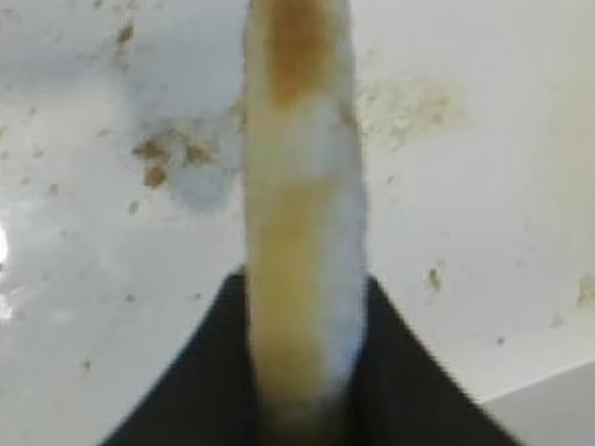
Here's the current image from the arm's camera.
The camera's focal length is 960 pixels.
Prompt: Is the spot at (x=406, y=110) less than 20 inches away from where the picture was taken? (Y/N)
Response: Y

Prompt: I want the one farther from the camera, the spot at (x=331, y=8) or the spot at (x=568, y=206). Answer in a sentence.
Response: As for the spot at (x=331, y=8) and the spot at (x=568, y=206), the farther away is the spot at (x=568, y=206).

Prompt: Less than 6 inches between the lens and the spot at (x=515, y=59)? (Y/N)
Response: N

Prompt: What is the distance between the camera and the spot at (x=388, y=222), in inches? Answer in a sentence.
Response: From the lens, the spot at (x=388, y=222) is about 10.1 inches away.

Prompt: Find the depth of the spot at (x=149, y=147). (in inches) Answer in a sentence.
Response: In this image, the depth of the spot at (x=149, y=147) is roughly 9.0 inches.

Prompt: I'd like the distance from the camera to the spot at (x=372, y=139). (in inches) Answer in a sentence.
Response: Looking through the camera, the spot at (x=372, y=139) is about 9.8 inches away.

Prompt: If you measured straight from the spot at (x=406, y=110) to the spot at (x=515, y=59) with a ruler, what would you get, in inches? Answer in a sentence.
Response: The straight-line distance between the spot at (x=406, y=110) and the spot at (x=515, y=59) is 1.4 inches.

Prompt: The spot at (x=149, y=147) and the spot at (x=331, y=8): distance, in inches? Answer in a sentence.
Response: The distance separating the spot at (x=149, y=147) and the spot at (x=331, y=8) is roughly 5.2 inches.

